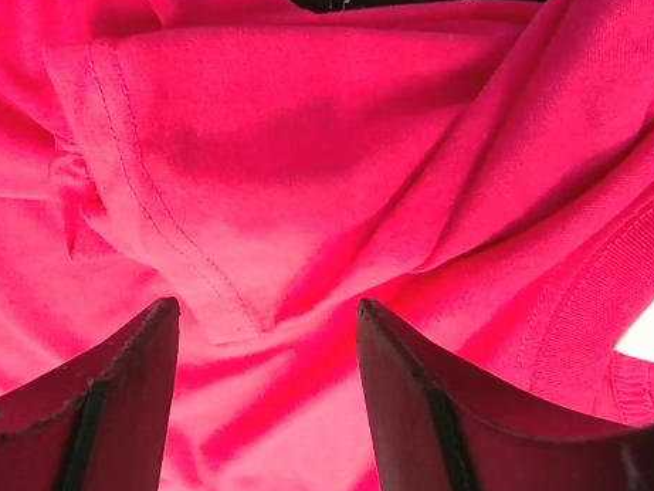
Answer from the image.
Q: What's the horizontal offset of the red cloth at (77, 124) from the tool tip in this view? Reply in plain English.
A: Around 2.1 in to the left.
Q: How deep is the red cloth at (77, 124) relative to the fingertips, in the gripper's pointing direction? Reply in plain English.
A: Close to 1.8 in.
